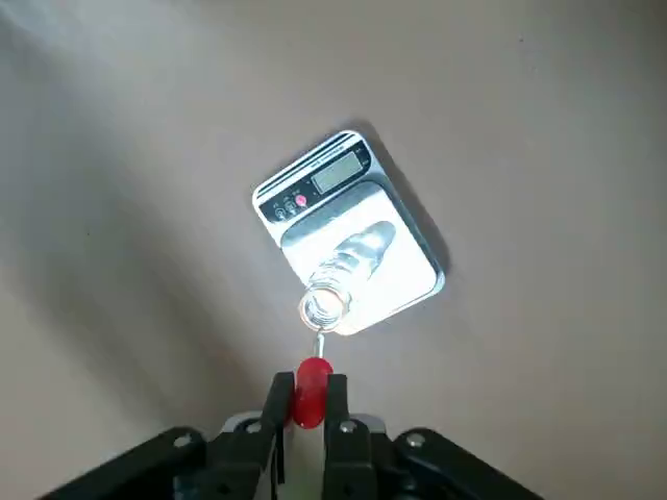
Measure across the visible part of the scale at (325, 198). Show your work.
Real size ≈ 14.0 cm
Opposite edges: (293, 268), (402, 203)
Apparent size = sqrt((402 - 293)^2 + (268 - 203)^2) = 127 px
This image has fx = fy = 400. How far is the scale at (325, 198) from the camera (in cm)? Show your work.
Depth = focal length * real size / apparent size = 400 * 14.0 / 127 = 44.1 cm
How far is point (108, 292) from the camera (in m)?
0.555
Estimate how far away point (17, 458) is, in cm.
69.2
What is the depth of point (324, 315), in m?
0.357
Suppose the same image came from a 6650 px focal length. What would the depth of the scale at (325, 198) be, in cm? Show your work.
Depth = focal length * real size / apparent size = 6650 * 14.0 / 127 = 733.1 cm
